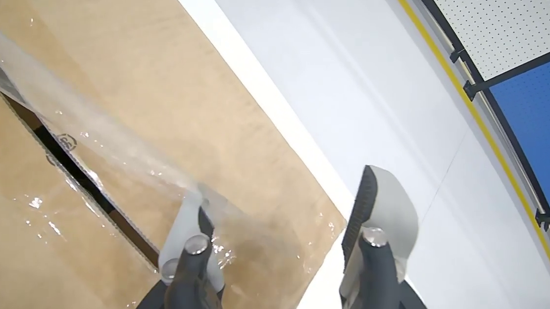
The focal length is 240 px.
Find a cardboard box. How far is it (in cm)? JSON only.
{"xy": [154, 96], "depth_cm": 14.8}
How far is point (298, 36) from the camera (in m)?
1.150
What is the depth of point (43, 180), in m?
0.119
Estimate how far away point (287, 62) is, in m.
1.097
